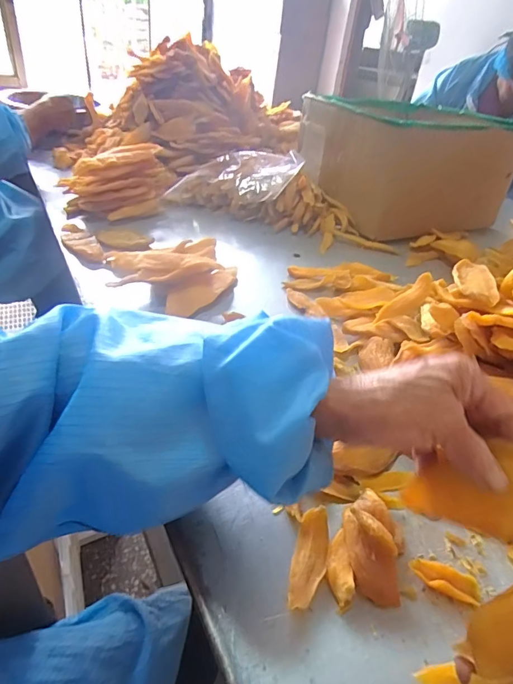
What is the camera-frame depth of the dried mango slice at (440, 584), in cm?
30.6
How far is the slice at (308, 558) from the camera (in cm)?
30.4
